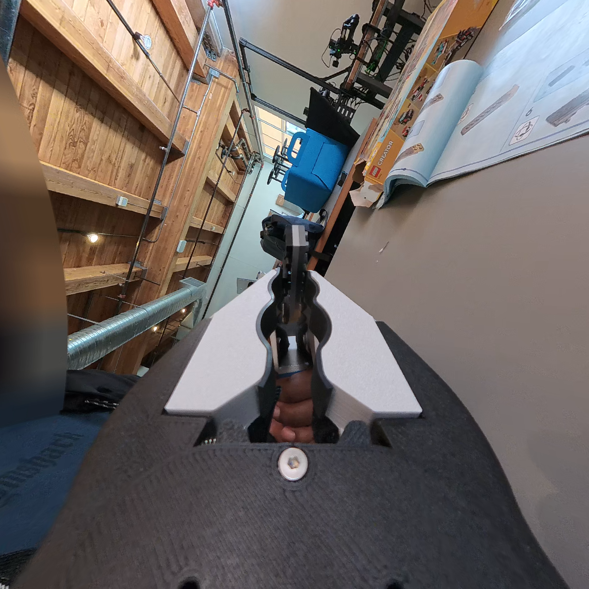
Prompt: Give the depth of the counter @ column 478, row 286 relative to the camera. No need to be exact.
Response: 7 inches

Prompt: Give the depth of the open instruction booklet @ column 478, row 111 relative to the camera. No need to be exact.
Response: 9 inches

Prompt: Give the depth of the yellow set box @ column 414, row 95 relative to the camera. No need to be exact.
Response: 14 inches

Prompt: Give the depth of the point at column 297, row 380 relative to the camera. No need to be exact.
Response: 8 inches

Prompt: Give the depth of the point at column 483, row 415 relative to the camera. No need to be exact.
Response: 5 inches

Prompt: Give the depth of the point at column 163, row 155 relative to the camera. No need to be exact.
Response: 173 inches

